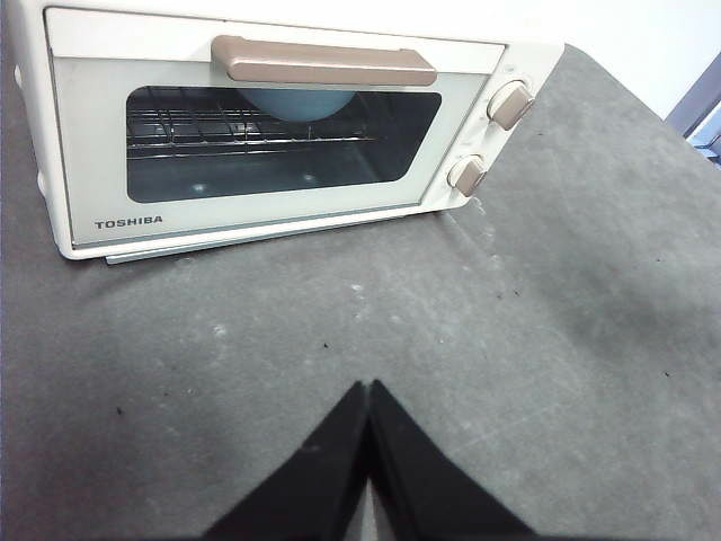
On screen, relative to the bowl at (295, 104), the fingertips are lower.
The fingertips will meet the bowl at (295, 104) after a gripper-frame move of 0.049 m to the left, 0.056 m up and 0.247 m forward.
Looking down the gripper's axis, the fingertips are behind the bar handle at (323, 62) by 0.198 m.
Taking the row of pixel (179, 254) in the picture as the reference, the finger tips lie below it.
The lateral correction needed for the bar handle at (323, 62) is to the left.
